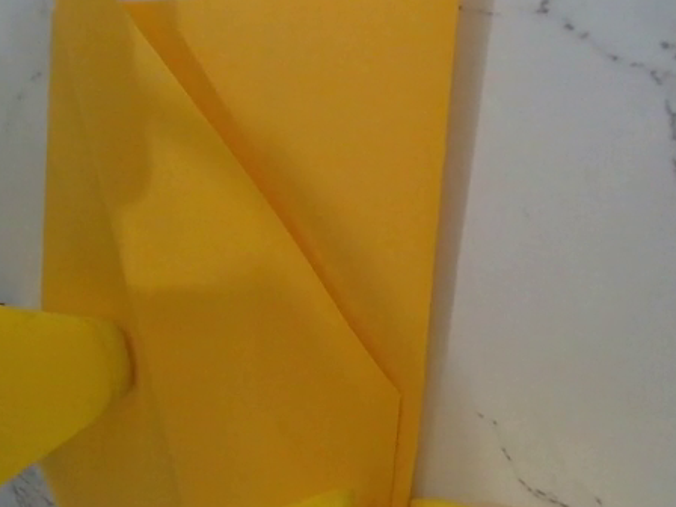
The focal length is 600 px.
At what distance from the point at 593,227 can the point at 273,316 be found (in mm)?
52

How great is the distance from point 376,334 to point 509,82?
0.04m

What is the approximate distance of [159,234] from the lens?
0.11 m

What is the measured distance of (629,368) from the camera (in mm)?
73

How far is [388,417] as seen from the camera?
0.09 m

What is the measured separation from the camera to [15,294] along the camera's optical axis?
14.4 cm

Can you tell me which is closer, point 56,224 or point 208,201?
point 208,201

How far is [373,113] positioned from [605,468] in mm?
60

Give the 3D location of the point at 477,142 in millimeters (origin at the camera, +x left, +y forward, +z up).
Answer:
(-20, 84, 16)

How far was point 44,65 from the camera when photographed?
13.6 cm

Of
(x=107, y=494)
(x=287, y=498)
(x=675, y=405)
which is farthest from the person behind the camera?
(x=107, y=494)

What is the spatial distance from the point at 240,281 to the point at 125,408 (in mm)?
42

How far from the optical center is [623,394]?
73mm

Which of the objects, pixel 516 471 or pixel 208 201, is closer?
pixel 516 471

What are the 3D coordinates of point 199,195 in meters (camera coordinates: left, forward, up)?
(0.024, 0.109, 0.010)

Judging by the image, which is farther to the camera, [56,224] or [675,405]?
[56,224]

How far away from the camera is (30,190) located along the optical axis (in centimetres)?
14.0

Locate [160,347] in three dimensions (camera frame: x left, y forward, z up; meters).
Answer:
(0.034, 0.115, -0.018)

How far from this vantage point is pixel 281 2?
3.93 inches

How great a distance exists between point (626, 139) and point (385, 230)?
0.116ft

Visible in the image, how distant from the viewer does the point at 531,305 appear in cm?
8.0

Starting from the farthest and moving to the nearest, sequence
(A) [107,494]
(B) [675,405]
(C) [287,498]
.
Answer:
(A) [107,494] → (C) [287,498] → (B) [675,405]

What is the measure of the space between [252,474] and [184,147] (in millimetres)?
60
